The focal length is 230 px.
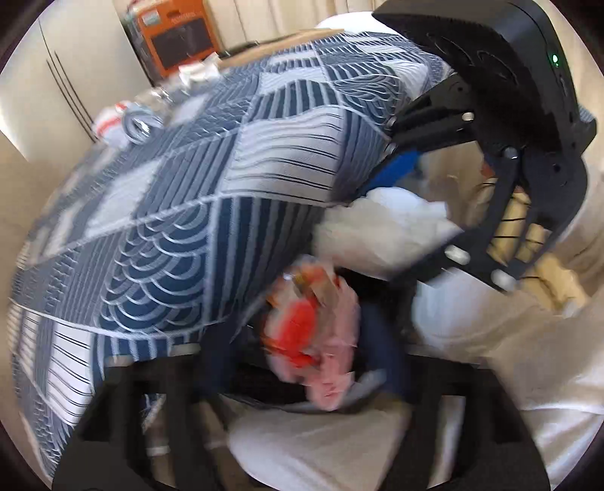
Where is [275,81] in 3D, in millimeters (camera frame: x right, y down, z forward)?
(-29, -182, 208)

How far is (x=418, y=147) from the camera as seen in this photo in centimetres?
13.0

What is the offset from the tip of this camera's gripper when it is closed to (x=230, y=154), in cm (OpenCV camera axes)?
(-4.6, -9.5, 0.7)

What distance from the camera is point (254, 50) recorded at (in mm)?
339

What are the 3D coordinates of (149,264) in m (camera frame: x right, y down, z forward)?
(-0.078, 0.009, 0.100)

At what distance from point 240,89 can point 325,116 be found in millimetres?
156

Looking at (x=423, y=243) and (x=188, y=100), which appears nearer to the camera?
(x=423, y=243)

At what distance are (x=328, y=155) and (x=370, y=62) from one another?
0.199m

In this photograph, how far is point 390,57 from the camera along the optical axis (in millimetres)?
225

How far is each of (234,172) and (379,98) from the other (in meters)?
0.138

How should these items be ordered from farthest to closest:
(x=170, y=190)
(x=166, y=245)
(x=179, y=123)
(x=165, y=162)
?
1. (x=179, y=123)
2. (x=165, y=162)
3. (x=170, y=190)
4. (x=166, y=245)

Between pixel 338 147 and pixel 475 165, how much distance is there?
1056 millimetres

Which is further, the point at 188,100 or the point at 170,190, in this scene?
the point at 188,100

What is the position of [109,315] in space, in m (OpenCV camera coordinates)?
(-0.103, 0.037, 0.088)

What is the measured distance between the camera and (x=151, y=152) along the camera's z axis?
0.597 ft

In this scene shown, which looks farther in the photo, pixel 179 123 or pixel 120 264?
pixel 179 123

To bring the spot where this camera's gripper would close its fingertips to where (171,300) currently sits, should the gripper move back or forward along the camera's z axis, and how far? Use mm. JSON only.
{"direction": "back", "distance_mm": 34}

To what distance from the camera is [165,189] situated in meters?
0.134

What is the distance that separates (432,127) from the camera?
119mm

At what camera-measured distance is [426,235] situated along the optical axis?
0.369 feet

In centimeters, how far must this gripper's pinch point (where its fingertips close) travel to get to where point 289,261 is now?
2.9

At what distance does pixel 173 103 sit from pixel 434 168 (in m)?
1.124

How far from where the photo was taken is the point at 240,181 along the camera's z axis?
118mm

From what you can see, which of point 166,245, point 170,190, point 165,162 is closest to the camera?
point 166,245

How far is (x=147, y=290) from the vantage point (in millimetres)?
94

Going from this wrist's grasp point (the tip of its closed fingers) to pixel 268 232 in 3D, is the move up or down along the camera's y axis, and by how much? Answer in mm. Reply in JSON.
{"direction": "up", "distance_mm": 42}

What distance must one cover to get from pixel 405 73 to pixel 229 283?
0.877 ft
